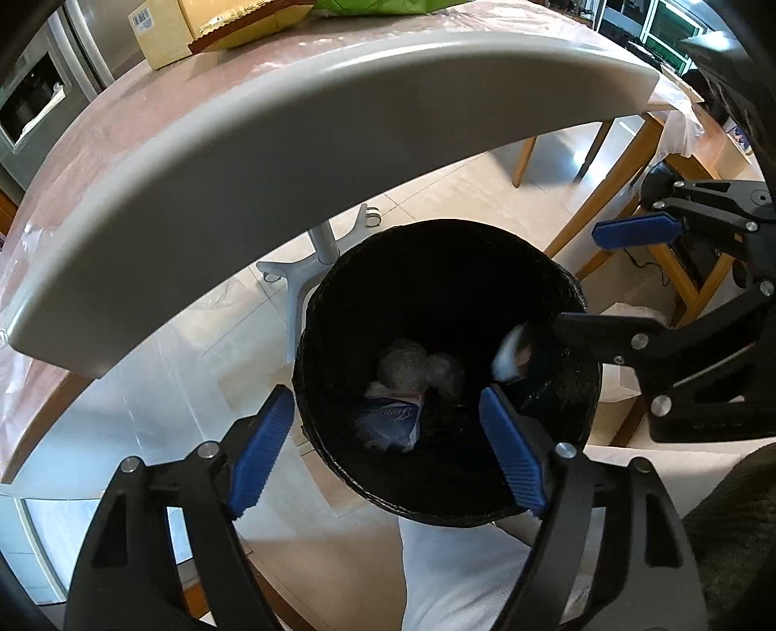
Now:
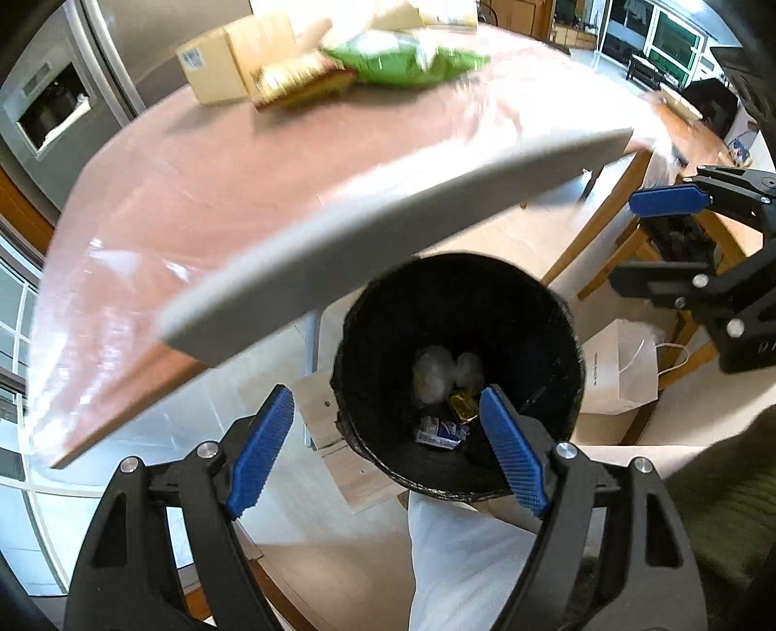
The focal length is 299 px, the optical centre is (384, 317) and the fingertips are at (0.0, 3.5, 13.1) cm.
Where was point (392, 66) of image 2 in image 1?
out of view
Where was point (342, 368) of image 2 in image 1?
[304, 362]
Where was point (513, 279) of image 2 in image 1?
[515, 252]
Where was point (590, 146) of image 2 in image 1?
[609, 73]
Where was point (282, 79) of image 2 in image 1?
[225, 16]
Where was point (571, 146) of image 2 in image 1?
[589, 61]
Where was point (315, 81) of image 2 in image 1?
[261, 10]
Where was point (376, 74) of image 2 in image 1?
[340, 2]
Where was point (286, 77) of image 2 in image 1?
[230, 13]
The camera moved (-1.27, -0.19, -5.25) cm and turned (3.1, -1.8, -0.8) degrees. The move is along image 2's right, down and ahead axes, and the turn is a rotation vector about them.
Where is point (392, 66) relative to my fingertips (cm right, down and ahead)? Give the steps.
In image 1: out of view, so can't triangulate
Estimated depth ≈ 13.7 cm
Right of the camera ≈ 0.5 cm
Down from the camera ≈ -15.6 cm
Offset = (right, down, depth) − fingertips = (0.5, -15.6, 13.7) − (0.0, 3.5, 13.1) = (0.5, -19.1, 0.6) cm
Between the fingers? no
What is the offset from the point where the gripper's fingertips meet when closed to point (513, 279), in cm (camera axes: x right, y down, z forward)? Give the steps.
In image 1: (515, 252)
Lens distortion: small
Corrected for the turn = (515, 252) rotated by (-3.1, 1.8, 0.8) degrees = (526, 270)
Disparity in x = 526 − 513 = 13 px
Pixels from centre = 526 − 384 = 142 px
Depth = (focal length × move right − pixels from centre × move ahead) / disparity = (299 × (-1.27) − 142 × (-5.25)) / 13 = (-379.73 − (-745.5)) / 13 = 365.77 / 13 = 28.1 cm
Right of the camera ≈ 13.1 cm
Down from the camera ≈ -3.8 cm
Offset = (right, down, depth) − fingertips = (13.1, -3.8, 28.1) − (0.0, 3.5, 13.1) = (13.1, -7.3, 15.0) cm
Between the fingers? no
